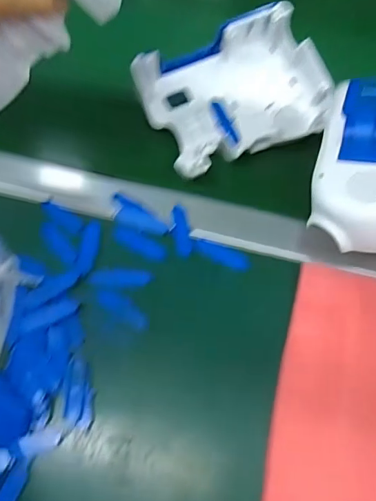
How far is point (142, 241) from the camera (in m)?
0.417
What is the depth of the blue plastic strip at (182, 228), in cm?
42.4
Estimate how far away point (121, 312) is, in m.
0.391
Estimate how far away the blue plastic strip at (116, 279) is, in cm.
40.7
